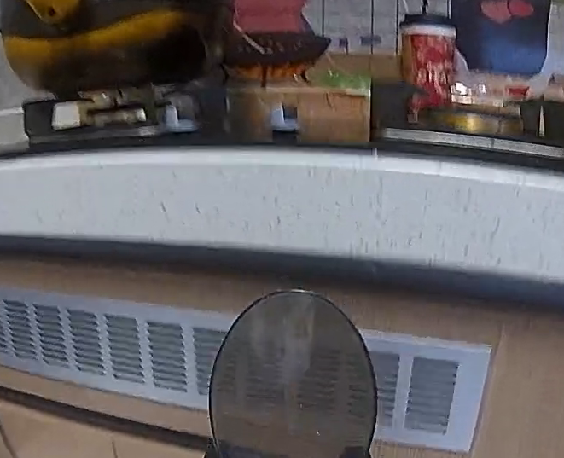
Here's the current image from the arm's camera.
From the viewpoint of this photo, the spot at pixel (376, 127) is 49.0 centimetres away.
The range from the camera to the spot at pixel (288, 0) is 83.6 centimetres.
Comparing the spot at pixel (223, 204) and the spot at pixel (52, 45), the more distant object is the spot at pixel (52, 45).
